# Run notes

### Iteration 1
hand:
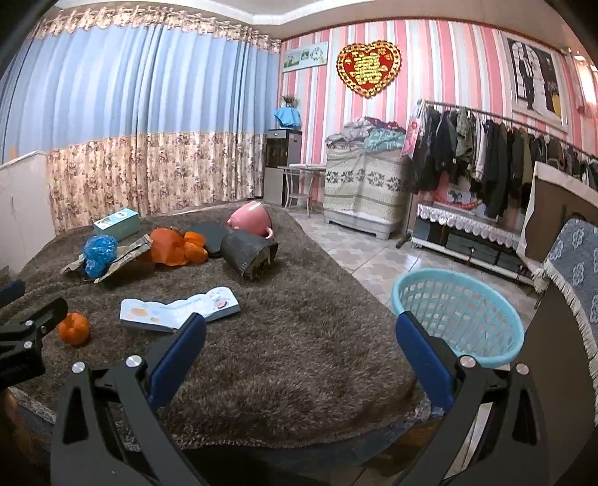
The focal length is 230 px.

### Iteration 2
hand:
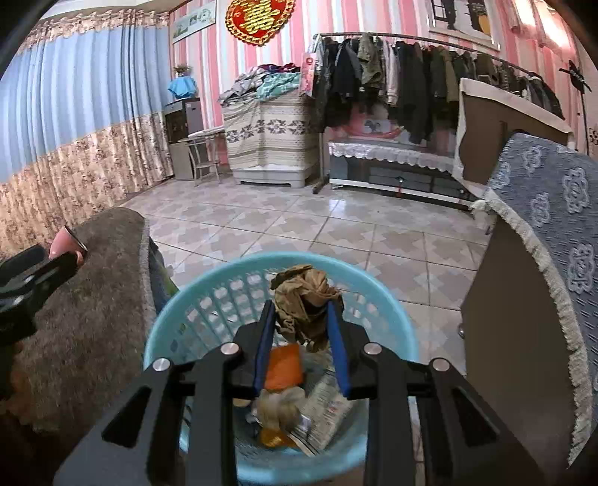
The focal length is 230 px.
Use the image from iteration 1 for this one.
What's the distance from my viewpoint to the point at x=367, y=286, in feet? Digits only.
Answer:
4.3
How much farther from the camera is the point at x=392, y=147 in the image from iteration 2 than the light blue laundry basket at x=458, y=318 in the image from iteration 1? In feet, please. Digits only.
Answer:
3.9
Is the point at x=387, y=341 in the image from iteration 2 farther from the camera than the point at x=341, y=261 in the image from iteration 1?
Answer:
Nope
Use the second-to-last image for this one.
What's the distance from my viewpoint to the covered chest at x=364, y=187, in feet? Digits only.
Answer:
6.6
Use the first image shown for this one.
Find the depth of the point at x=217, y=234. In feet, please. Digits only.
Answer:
1.5
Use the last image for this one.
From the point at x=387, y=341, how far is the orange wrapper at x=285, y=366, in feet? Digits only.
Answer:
0.6
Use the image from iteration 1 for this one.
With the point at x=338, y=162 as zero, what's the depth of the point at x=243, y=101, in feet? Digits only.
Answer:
1.3
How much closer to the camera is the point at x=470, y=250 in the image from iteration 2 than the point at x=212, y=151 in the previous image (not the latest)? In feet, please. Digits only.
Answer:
4.7
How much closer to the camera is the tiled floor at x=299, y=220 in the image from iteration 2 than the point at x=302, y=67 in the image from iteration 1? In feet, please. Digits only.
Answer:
3.4
